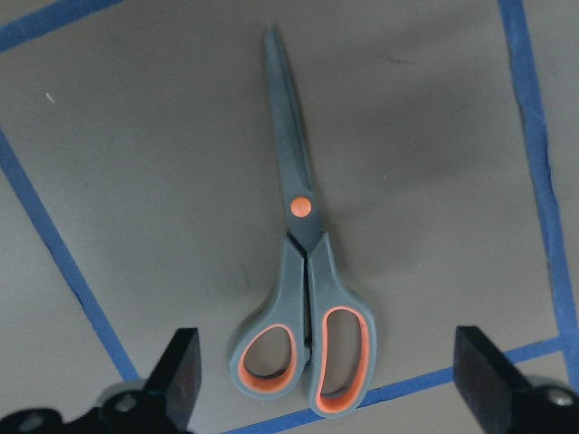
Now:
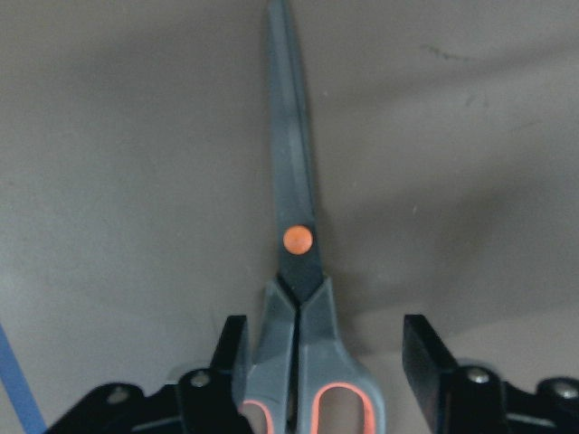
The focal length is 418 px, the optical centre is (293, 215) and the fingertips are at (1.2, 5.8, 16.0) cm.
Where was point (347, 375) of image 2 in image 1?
[345, 301]
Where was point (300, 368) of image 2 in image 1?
[311, 298]
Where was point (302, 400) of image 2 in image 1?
[314, 321]
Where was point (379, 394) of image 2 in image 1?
[369, 313]
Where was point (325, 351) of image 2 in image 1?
[328, 285]
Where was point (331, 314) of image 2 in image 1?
[329, 258]
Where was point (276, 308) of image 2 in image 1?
[289, 257]
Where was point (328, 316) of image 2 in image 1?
[328, 260]
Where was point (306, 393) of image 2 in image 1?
[316, 316]
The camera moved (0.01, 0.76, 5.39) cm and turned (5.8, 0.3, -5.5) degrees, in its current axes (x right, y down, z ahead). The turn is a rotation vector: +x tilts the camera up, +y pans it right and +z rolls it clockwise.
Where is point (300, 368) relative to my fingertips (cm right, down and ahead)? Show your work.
In image 1: (311, 298)
Lens distortion: small
Corrected for the turn = (311, 298) rotated by (-5.8, -0.3, 5.5) degrees = (299, 344)
Disparity in y = 344 - 368 = -24 px
Pixels from centre = 344 - 215 = 129 px
Depth = (focal length * move down - pixels from centre * move ahead) / disparity = (418 * 0.76 - 129 * 5.39) / (-24) = (317.68 - 695.31) / (-24) = -377.63 / (-24) = 15.7 cm
Right of the camera = (x - centre x) * depth / focal length = (300 - 293) * 15.7 / 418 = 0.3 cm
Down from the camera = (y - centre y) * depth / focal length = (368 - 215) * 15.7 / 418 = 5.7 cm
Offset = (right, down, depth) - fingertips = (0.3, 5.7, 15.7) - (1.2, 5.8, 16.0) = (-0.9, -0.1, -0.3) cm
If I closed now, would that point be between the fingertips? yes
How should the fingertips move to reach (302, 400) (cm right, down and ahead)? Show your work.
In image 1: (314, 321)
Lens distortion: small
Corrected for the turn = (314, 321) rotated by (-5.8, -0.3, 5.5) degrees = (300, 369)
Disparity in y = 369 - 400 = -31 px
Pixels from centre = 369 - 215 = 154 px
Depth = (focal length * move down - pixels from centre * move ahead) / disparity = (418 * 0.76 - 154 * 5.39) / (-31) = (317.68 - 830.06) / (-31) = -512.38 / (-31) = 16.5 cm
Right of the camera = (x - centre x) * depth / focal length = (302 - 293) * 16.5 / 418 = 0.4 cm
Down from the camera = (y - centre y) * depth / focal length = (400 - 215) * 16.5 / 418 = 7.3 cm
Offset = (right, down, depth) - fingertips = (0.4, 7.3, 16.5) - (1.2, 5.8, 16.0) = (-0.8, 1.5, 0.5) cm
If I closed now, would that point be between the fingertips? maybe
